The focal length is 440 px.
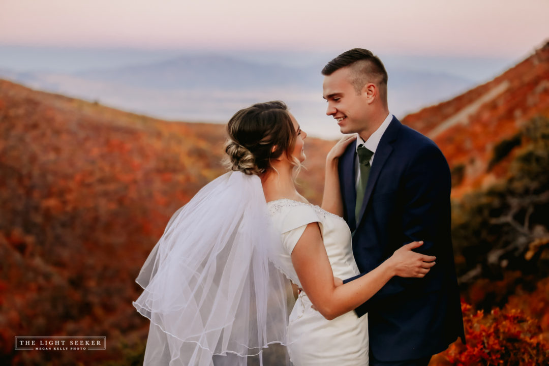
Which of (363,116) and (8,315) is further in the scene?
(8,315)

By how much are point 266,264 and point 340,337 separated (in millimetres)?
530

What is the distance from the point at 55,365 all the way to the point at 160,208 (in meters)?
3.77

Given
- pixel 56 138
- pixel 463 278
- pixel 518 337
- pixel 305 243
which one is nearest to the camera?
pixel 305 243

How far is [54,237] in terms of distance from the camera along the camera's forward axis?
8547 millimetres

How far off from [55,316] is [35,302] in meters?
0.45

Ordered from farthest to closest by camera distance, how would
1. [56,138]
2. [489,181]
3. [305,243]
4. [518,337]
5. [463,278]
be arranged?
1. [56,138]
2. [489,181]
3. [463,278]
4. [518,337]
5. [305,243]

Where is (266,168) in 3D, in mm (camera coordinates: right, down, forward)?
(-45, -78, 2348)

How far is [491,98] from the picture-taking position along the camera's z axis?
9.38 m

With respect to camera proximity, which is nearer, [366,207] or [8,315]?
[366,207]

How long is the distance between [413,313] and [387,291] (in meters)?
0.21

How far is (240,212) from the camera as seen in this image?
90.0 inches

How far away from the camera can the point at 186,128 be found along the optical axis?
12328 mm

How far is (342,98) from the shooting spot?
2459 millimetres

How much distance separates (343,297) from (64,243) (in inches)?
310

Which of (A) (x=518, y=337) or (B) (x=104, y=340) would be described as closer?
(A) (x=518, y=337)

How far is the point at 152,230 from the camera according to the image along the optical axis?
928 centimetres

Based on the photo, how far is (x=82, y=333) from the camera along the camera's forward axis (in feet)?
25.0

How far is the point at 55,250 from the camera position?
27.7 ft

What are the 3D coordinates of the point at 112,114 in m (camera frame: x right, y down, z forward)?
(-4.28, -1.81, 11.55)

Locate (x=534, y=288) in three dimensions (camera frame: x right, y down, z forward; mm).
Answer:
(2912, 1189, 4902)

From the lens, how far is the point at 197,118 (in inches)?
483

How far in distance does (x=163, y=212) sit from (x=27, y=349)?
367 centimetres
